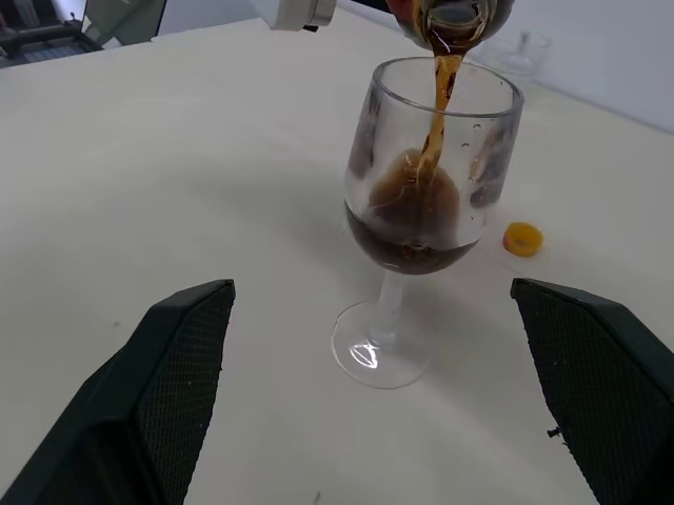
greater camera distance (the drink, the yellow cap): yellow cap
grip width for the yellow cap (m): 0.03
